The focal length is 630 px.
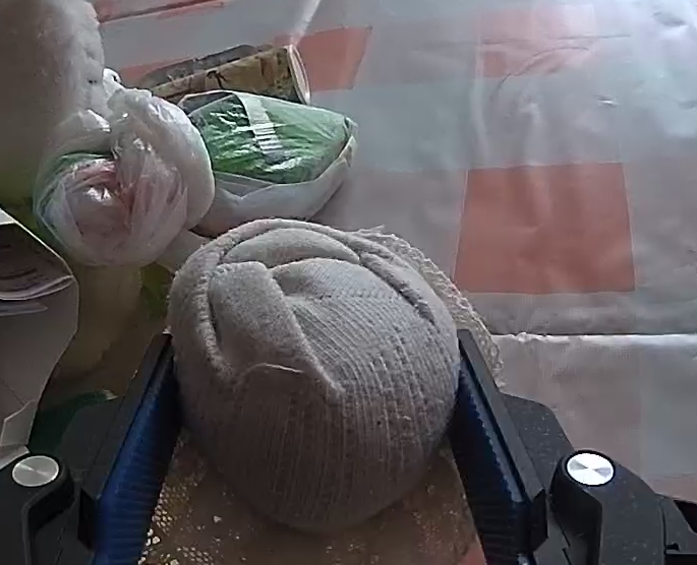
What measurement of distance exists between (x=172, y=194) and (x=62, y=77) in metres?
0.051

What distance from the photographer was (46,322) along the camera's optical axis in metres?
0.153

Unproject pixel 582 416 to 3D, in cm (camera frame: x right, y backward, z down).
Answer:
(6.1, -15.4, 3.6)

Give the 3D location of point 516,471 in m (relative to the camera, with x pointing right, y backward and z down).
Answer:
(0.023, -0.081, 0.026)

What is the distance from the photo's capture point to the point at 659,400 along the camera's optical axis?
0.149 meters

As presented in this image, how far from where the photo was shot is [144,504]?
8.8 cm

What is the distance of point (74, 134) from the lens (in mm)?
162

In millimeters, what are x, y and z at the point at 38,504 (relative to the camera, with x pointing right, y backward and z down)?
(-39, -71, 30)

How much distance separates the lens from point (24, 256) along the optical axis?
0.143 meters

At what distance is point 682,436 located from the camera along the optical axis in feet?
0.464

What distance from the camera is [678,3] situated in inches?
9.66

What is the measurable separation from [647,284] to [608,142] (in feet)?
0.206

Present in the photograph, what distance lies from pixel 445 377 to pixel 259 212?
0.104 m

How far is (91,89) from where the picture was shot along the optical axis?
171mm

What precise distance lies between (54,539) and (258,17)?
13.08 inches

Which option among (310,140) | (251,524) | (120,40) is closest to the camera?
(251,524)

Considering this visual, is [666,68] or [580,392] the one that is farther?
[666,68]

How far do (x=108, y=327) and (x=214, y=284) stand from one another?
0.114 m

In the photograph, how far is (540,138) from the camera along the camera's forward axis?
0.219 m

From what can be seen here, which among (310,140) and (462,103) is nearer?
(310,140)

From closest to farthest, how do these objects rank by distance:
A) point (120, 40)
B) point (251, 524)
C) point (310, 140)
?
point (251, 524) → point (310, 140) → point (120, 40)

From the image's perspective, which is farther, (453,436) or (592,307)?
(592,307)

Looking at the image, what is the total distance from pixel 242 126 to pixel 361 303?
0.354 ft
